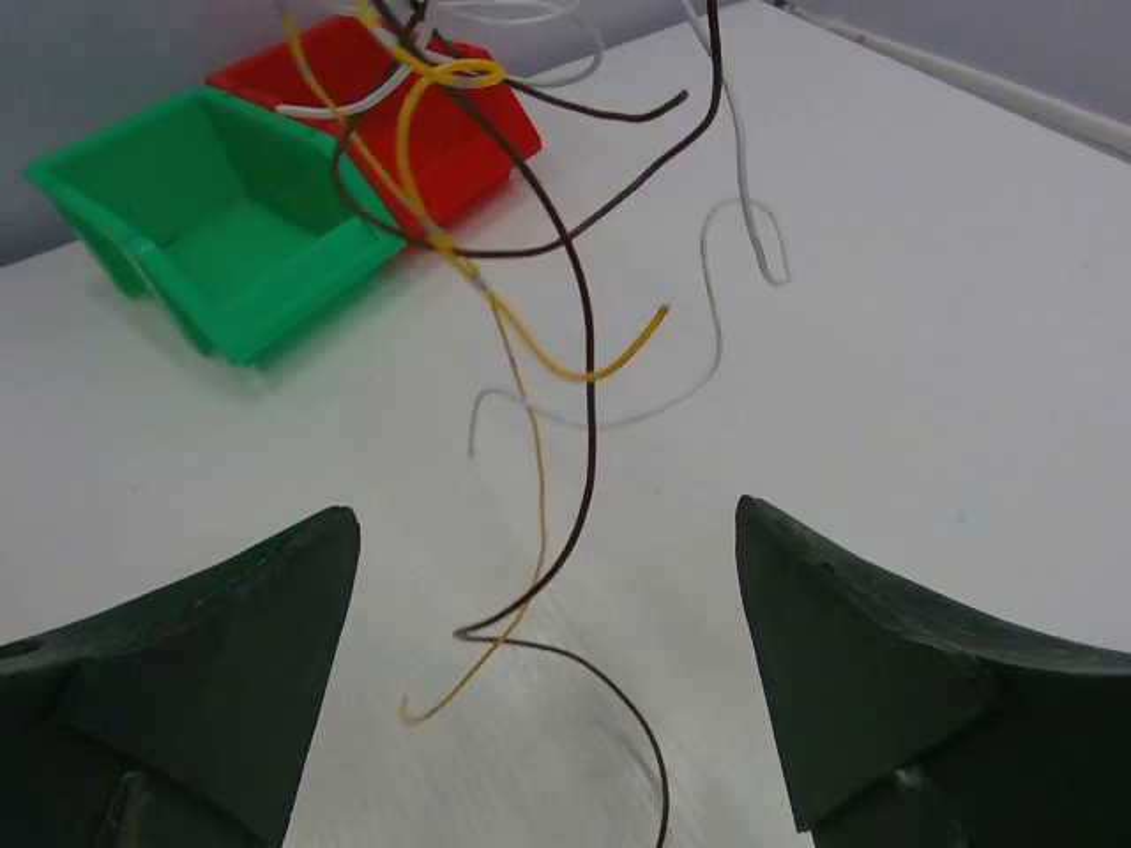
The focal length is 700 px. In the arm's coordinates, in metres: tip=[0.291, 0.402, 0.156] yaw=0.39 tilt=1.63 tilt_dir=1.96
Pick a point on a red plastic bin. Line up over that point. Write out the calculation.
Red plastic bin: pixel (462, 163)
Spot straight below the gripper: (586, 738)
Error right in the image ≈ -0.066 m
Error up in the image ≈ 0.329 m
Image right, in the arm's axes = (cos(yaw), sin(yaw)) = (cos(0.39), sin(0.39)) = (0.925, 0.380)
Image up, in the arm's axes = (-sin(yaw), cos(yaw)) = (-0.380, 0.925)
Move = error right * image right + error up * image up = -0.066 * (0.925, 0.380) + 0.329 * (-0.380, 0.925) = (-0.186, 0.279) m
Goal = tip + move = (0.291, 0.402) + (-0.186, 0.279) = (0.105, 0.681) m
Length of the move = sqrt((-0.186)^2 + 0.279^2) = 0.335 m
Lined up to begin with (within 0.02 m)? 0.335 >= 0.02, so no
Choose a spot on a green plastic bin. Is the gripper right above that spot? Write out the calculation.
Green plastic bin: pixel (202, 202)
Spot straight below the gripper: (586, 738)
Error right in the image ≈ -0.254 m
Error up in the image ≈ 0.351 m
Image right, in the arm's axes = (cos(yaw), sin(yaw)) = (cos(0.39), sin(0.39)) = (0.925, 0.380)
Image up, in the arm's axes = (-sin(yaw), cos(yaw)) = (-0.380, 0.925)
Move = error right * image right + error up * image up = -0.254 * (0.925, 0.380) + 0.351 * (-0.380, 0.925) = (-0.368, 0.228) m
Goal = tip + move = (0.291, 0.402) + (-0.368, 0.228) = (-0.077, 0.630) m
Length of the move = sqrt((-0.368)^2 + 0.228^2) = 0.433 m
Lined up (within 0.02 m)? 0.433 >= 0.02, so no
